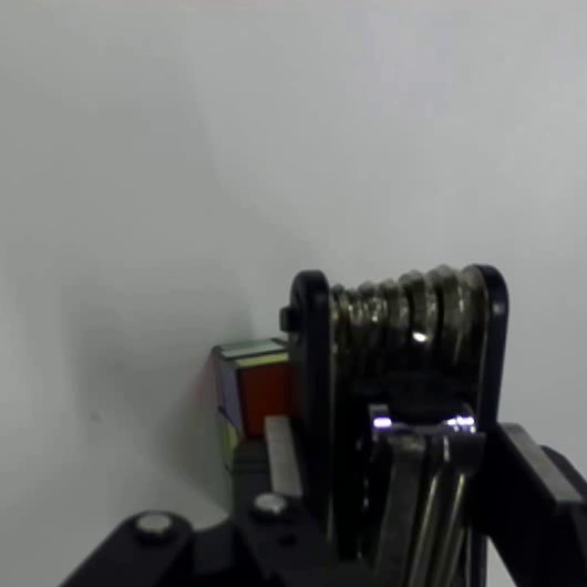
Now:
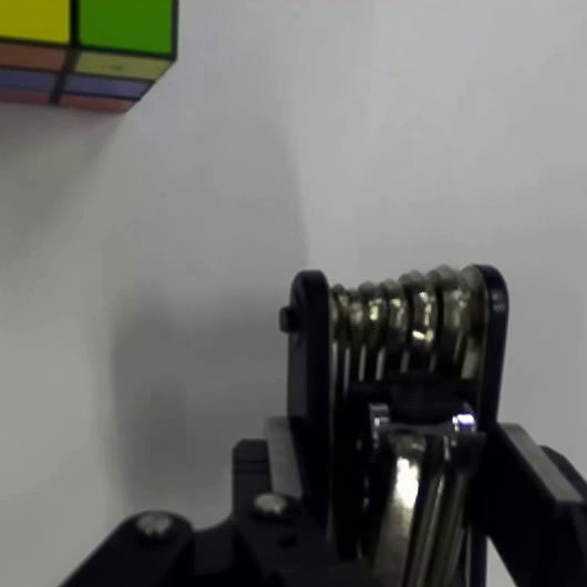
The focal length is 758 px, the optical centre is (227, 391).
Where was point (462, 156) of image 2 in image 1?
out of view
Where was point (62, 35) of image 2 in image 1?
hidden
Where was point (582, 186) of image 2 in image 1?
out of view
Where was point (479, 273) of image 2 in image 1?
on the gripper
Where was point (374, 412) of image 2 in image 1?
moved
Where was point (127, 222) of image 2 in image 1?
hidden
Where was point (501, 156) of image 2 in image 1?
out of view
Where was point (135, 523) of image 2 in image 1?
on the gripper
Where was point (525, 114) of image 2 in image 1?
out of view
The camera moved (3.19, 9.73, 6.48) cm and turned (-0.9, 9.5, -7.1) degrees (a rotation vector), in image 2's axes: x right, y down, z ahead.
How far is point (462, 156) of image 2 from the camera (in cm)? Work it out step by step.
Match in image 1: out of view, so can't triangulate
Estimated depth ≈ 20.5 cm
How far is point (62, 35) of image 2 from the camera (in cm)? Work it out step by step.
Match in image 1: hidden, so can't triangulate
Estimated depth ≈ 12.3 cm
